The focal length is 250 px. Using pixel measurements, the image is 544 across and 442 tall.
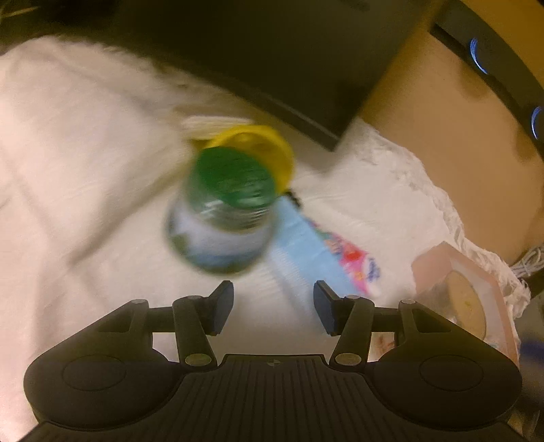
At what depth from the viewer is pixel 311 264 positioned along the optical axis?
212 millimetres

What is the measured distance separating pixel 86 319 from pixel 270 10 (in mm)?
329

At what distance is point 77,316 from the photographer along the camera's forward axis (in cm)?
12.8

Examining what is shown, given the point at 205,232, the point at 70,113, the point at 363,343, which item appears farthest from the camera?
the point at 70,113

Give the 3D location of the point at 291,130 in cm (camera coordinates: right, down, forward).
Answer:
(2.6, -12.3, 32.0)

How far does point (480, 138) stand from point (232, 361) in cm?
45.8

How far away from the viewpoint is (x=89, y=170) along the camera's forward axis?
0.176 metres

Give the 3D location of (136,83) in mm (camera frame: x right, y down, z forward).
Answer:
(-193, -201, 287)

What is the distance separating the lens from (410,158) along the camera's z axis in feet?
1.104

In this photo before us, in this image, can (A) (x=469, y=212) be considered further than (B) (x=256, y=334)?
Yes

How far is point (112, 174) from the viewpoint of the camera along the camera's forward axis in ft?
0.599

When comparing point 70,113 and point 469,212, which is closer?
point 70,113

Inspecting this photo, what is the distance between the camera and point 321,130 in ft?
0.856

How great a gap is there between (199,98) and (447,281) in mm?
367

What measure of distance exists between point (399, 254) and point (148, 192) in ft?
1.114

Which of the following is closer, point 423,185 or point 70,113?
point 70,113

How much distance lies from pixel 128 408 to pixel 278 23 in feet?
1.020

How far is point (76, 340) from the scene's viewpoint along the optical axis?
0.183 feet

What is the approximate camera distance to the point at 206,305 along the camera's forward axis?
95mm

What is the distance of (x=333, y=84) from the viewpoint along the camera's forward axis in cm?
23.2

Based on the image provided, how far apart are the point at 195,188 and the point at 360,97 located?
0.631 ft

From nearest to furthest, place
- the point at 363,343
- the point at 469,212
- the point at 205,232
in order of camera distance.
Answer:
1. the point at 363,343
2. the point at 205,232
3. the point at 469,212

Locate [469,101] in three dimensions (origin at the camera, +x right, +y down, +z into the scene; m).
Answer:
(0.309, -0.191, 0.274)
